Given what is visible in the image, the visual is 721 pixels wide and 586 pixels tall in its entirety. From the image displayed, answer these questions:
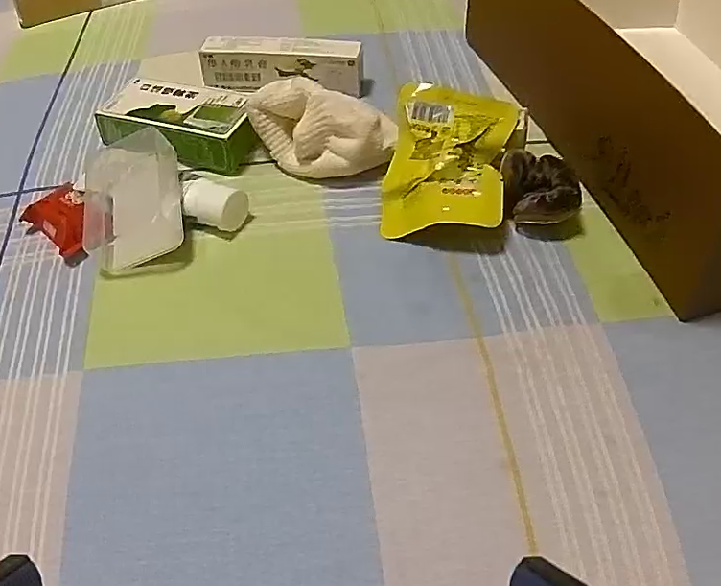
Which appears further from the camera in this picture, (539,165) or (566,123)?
(566,123)

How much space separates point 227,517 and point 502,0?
1.407 feet

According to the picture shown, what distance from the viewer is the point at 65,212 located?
1.418 feet

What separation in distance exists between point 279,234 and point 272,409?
12.9 cm

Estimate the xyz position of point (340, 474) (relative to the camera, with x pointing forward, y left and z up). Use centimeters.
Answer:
(33.2, 0.9, -8.5)

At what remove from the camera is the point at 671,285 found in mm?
400

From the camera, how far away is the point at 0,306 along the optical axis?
1.332 feet

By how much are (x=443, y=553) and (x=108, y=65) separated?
1.657 feet

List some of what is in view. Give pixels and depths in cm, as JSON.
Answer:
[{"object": "green carton", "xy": [178, 124], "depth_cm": 47.6}, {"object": "white cloth", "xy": [322, 128], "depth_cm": 45.6}, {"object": "checked tablecloth", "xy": [258, 433], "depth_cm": 34.7}, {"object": "dark scrunchie", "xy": [543, 186], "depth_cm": 44.2}, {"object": "yellow snack pouch", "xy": [447, 162], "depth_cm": 43.5}, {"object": "red packet", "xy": [58, 218], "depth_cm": 43.2}]

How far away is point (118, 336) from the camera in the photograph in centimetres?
39.0

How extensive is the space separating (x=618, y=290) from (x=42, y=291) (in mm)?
353

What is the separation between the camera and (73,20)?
0.656 meters

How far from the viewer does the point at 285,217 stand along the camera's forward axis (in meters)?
0.456

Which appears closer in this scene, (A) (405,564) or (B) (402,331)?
(A) (405,564)

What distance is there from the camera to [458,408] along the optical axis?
35.8 cm

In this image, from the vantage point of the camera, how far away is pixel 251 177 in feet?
1.591

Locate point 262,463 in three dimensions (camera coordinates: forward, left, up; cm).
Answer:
(33.6, 4.7, -8.2)
